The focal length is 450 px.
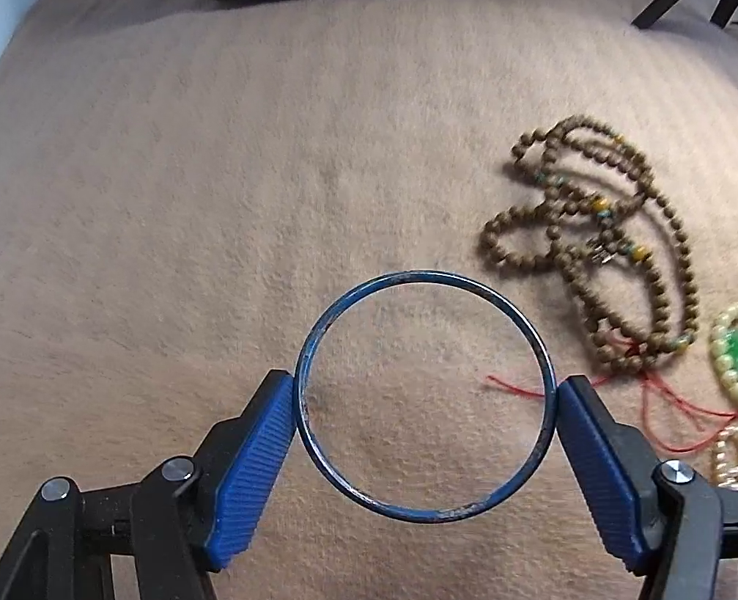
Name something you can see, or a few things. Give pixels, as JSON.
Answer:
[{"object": "blue metal bangle", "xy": [349, 315]}]

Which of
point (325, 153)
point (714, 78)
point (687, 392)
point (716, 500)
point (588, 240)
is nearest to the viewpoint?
point (716, 500)

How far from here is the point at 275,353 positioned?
166mm

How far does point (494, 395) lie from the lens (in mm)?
156

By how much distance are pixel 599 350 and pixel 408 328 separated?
7.4 cm

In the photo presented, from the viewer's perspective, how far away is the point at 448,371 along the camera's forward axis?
6.32 inches

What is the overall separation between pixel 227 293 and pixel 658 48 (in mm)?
337

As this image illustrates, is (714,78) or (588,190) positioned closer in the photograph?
(588,190)

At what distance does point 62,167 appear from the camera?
212 millimetres

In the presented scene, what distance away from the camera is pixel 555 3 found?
0.270 metres

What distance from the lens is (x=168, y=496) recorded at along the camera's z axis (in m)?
0.071

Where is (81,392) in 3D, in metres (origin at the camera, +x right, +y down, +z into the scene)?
(-0.123, 0.041, 0.160)

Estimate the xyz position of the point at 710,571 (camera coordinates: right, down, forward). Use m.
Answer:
(0.049, 0.043, 0.044)

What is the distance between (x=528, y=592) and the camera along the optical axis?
0.125 m

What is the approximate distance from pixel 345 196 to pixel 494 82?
4.52 inches

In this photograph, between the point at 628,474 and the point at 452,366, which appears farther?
the point at 452,366

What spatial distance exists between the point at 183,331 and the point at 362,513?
9.7 cm

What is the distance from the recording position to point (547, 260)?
0.567ft
